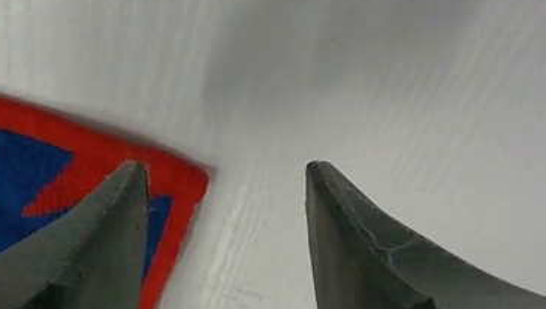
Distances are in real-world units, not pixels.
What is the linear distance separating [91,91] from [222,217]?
58 mm

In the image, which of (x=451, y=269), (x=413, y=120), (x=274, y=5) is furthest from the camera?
(x=413, y=120)

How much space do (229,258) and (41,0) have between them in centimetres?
10.4

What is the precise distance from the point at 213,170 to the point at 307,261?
48 mm

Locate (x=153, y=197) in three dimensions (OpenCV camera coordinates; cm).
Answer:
(-3.6, 1.3, 19.4)

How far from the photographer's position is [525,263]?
0.692 feet

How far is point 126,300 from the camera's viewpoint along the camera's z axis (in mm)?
117

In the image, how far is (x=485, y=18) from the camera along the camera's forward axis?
0.506 feet

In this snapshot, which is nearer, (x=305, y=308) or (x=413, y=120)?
(x=413, y=120)

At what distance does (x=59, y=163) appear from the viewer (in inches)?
7.37

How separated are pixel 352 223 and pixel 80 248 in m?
0.042

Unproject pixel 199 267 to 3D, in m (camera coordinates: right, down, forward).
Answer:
(-0.025, 0.038, 0.219)

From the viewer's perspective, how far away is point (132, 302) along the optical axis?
0.124 m

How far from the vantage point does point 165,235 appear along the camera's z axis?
20.4 centimetres

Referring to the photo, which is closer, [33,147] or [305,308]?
[33,147]

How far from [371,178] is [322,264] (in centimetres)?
7.2

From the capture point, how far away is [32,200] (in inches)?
7.78

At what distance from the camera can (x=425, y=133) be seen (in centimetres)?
17.8

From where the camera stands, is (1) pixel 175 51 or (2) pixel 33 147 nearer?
(1) pixel 175 51

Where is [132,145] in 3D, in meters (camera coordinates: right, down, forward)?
(-0.040, -0.003, 0.183)

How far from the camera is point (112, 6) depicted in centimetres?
15.5

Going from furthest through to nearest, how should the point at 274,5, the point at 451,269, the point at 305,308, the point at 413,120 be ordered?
the point at 305,308 → the point at 413,120 → the point at 274,5 → the point at 451,269

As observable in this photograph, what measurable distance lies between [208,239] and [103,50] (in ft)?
0.244
